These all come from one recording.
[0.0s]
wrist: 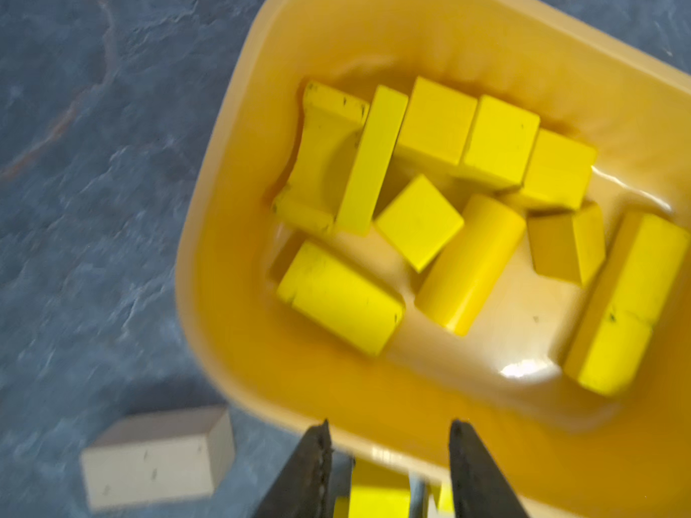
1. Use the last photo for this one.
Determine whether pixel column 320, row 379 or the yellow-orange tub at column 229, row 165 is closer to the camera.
The yellow-orange tub at column 229, row 165
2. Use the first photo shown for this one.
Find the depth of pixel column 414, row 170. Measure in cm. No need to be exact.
17 cm
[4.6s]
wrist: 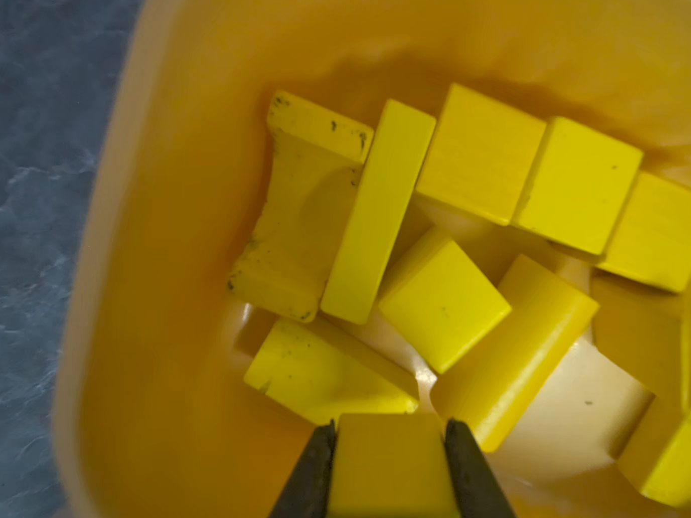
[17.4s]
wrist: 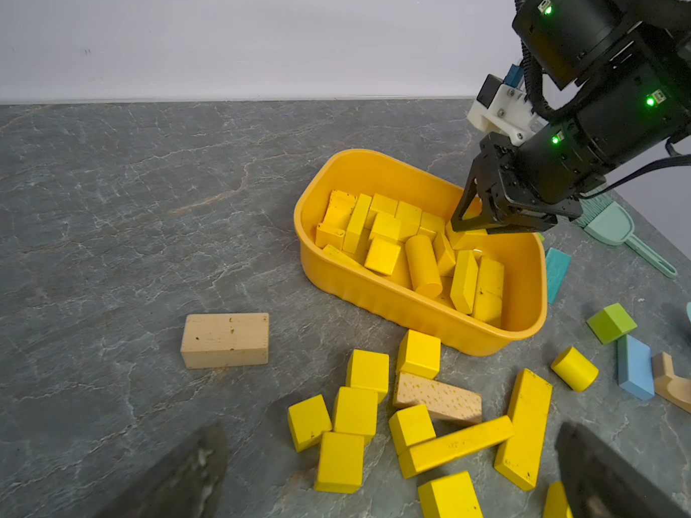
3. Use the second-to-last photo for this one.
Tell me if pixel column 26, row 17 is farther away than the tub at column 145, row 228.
Yes
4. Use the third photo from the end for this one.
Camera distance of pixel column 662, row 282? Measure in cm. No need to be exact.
16 cm
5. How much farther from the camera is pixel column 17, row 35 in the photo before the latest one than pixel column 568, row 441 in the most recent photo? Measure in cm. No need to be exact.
4 cm
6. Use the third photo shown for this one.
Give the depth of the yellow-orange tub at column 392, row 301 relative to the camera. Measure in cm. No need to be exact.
29 cm
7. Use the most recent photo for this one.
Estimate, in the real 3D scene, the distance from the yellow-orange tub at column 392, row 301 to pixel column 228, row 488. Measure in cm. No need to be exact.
17 cm
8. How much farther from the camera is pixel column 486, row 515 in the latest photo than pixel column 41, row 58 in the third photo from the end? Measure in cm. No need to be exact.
6 cm
